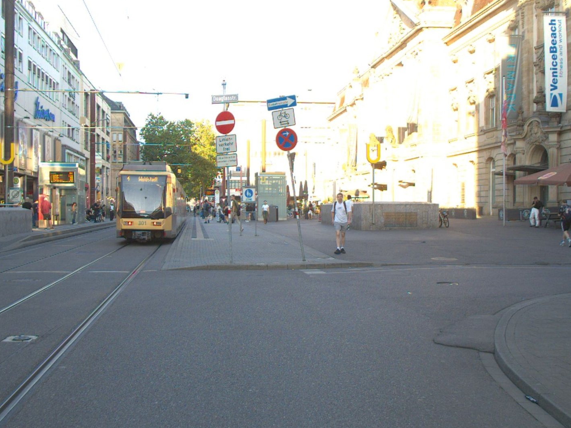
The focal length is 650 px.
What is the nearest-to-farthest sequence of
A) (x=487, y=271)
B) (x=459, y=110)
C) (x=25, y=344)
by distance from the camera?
(x=25, y=344) → (x=487, y=271) → (x=459, y=110)

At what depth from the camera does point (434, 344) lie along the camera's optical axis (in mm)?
7477

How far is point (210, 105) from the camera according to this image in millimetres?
16876

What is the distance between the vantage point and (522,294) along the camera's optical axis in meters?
11.7

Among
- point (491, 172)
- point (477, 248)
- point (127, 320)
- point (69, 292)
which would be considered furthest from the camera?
point (491, 172)

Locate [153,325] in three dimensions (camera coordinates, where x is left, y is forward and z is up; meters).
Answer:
(1.72, 8.44, -1.38)

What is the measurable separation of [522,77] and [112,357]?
47.6 metres

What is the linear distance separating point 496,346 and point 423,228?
28397 mm

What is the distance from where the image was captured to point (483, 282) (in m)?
13.9

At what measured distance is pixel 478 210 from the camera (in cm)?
5588

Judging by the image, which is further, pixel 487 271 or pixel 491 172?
pixel 491 172

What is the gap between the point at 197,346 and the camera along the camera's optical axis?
7227 mm

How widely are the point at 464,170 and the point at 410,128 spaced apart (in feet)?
31.9

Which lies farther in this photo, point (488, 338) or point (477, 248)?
point (477, 248)

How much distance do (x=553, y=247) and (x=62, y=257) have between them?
56.0 feet

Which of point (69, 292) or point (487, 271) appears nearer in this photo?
point (69, 292)

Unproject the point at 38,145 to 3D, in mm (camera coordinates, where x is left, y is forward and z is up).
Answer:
(23787, 61796, 6235)

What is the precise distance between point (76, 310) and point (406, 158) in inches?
2394

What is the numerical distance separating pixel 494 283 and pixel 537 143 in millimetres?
35482

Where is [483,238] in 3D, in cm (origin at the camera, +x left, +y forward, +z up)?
(-845, 2827, -99)

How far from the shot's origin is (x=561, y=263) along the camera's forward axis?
18.8 meters

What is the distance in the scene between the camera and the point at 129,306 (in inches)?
398

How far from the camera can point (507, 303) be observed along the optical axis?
34.7 feet
